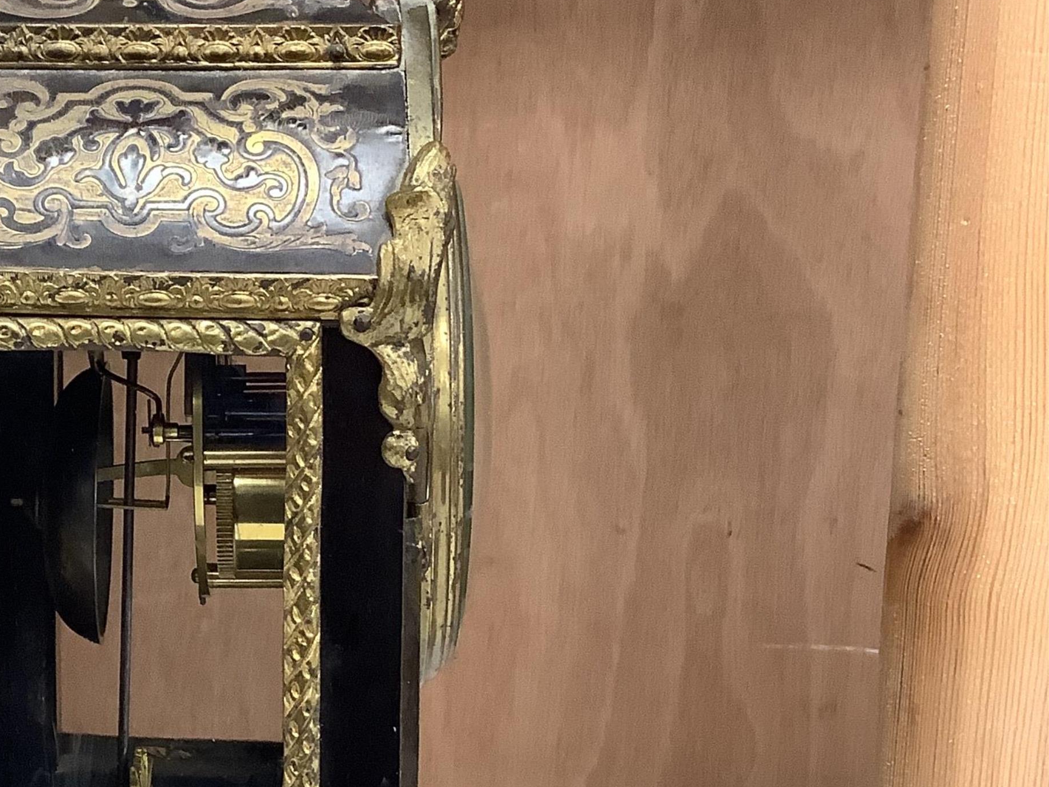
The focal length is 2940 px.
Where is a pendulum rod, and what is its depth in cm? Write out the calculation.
Pixel: (125, 570)
Opposite edges: (121, 781), (130, 349)
Apparent size = sqrt((130 - 121)**2 + (781 - 349)**2) = 432 px
Physical size ~ 9.5 cm
Depth = focal length * physical size / apparent size = 2940 * 9.5 / 432 = 64.7 cm
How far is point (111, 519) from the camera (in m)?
0.659
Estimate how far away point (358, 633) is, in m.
0.596
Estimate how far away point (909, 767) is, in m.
0.684
